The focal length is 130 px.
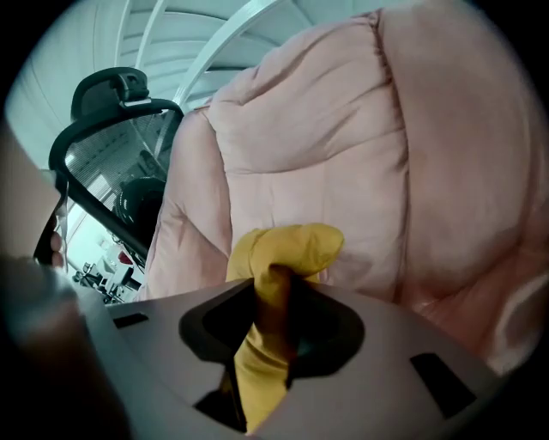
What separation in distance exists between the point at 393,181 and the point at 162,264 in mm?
448

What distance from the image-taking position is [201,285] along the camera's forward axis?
257mm

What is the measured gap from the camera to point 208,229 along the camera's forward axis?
0.29 meters

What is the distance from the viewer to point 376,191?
0.13 m

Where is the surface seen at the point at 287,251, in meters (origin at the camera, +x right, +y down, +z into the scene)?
(0.009, 0.024, 0.087)

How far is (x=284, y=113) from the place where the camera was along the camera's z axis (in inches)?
6.18

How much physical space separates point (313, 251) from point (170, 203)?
34.4 cm

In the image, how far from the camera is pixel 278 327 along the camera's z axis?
8.2 centimetres

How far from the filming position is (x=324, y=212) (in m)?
0.18

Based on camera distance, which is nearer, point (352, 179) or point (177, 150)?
point (352, 179)

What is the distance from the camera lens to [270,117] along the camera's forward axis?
0.17 m

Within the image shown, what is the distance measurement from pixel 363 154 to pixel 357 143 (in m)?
0.01

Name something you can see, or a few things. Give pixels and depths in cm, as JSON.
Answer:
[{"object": "yellow fabric", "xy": [287, 250], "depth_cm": 8.7}]

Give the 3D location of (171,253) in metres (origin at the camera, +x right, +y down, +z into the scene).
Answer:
(-0.242, 0.086, 0.248)

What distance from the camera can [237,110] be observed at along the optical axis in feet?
0.64

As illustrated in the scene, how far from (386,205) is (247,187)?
24.5 centimetres

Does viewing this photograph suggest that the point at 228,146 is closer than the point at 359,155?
No

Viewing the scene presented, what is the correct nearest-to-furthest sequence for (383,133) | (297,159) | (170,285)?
(383,133)
(297,159)
(170,285)
